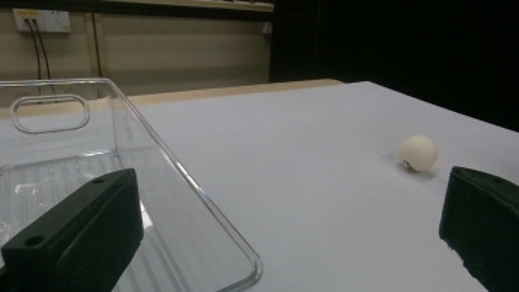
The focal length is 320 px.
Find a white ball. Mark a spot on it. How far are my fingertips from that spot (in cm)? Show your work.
Where the fingertips would meet: pixel (285, 180), depth ≈ 11.4 cm
White ball: pixel (417, 148), depth ≈ 33.3 cm
Ahead = object depth − fingertip depth = 33.3 − 11.4 = 21.9 cm
Right of the fingertips ≈ 15.9 cm
Down from the fingertips ≈ -1.9 cm
Distance = √(ahead² + right² + down²) = √(21.9² + 15.9² + (-1.9)²) = 27.1 cm
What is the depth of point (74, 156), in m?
0.30
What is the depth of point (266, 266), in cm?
21.2
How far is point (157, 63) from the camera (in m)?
1.54
